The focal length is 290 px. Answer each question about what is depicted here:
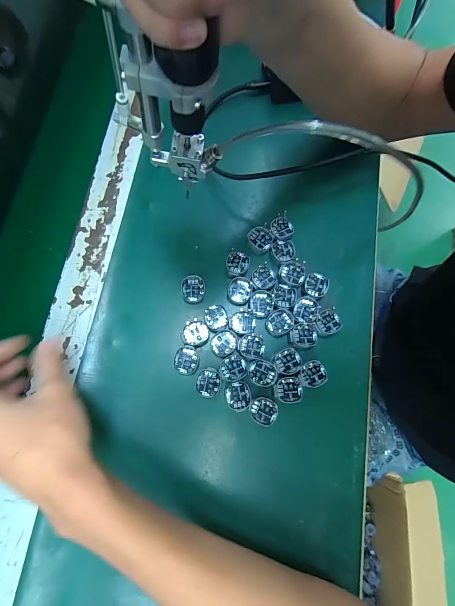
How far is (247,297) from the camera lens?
0.306 metres

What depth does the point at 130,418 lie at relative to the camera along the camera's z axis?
0.917 feet

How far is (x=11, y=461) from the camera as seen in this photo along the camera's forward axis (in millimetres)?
172

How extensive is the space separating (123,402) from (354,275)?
0.931 ft

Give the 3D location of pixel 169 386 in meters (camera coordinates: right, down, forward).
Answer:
(-0.063, 0.091, 0.301)

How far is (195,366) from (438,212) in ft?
4.333

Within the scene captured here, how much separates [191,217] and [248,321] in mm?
141

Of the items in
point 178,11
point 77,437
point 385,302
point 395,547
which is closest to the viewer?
point 178,11

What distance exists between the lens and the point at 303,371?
287 millimetres

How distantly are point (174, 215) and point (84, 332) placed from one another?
16.6 centimetres

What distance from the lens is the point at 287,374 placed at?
0.283 meters

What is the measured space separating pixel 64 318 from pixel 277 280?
23.1 centimetres

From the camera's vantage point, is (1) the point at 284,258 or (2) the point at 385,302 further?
(2) the point at 385,302

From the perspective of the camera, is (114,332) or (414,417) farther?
(414,417)

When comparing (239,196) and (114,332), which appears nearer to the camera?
(114,332)

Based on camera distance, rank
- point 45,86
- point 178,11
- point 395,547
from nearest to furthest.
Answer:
point 178,11 < point 395,547 < point 45,86

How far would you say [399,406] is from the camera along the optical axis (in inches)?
15.49

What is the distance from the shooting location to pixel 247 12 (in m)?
0.143

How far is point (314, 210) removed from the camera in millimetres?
346

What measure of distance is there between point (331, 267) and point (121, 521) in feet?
0.988

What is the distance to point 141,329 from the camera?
307 millimetres

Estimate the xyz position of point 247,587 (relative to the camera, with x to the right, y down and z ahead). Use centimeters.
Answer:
(1.3, 18.6, 17.7)

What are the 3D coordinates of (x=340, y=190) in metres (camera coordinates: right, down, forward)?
(0.133, -0.133, 0.354)
